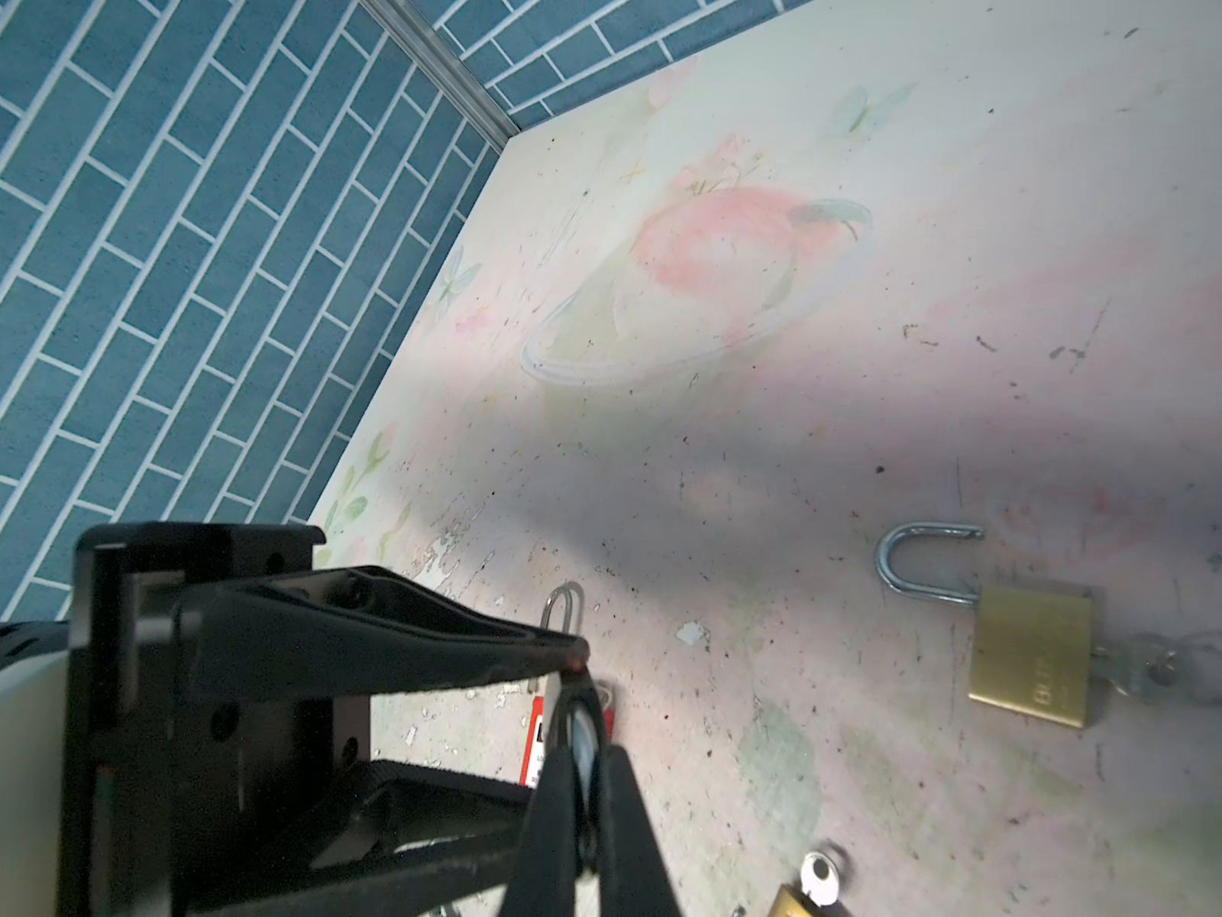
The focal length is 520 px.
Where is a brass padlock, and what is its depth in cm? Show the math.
Pixel: (1034, 663)
Edge pixels: (987, 703), (1051, 593)
Apparent size = √((1051 − 987)² + (703 − 593)²) = 127 px
True size ≈ 3.7 cm
Distance from the camera = focal length × true size / apparent size = 520 × 3.7 / 127 = 15.1 cm
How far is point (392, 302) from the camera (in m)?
0.727
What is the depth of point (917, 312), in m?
0.229
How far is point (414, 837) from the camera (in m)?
0.139
